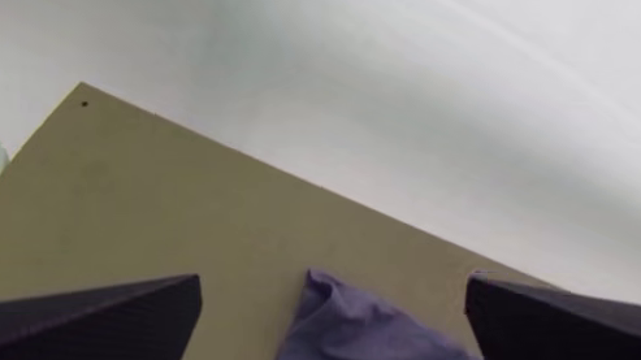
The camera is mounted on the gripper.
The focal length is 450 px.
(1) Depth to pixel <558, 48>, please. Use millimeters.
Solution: 352 millimeters
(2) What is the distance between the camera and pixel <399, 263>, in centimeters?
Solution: 43.6 centimeters
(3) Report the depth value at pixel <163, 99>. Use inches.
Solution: 18.6 inches
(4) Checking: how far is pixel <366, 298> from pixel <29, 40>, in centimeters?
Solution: 47.6 centimeters
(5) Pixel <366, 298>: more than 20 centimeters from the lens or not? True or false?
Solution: true
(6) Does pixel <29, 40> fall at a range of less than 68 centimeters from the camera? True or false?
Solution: true
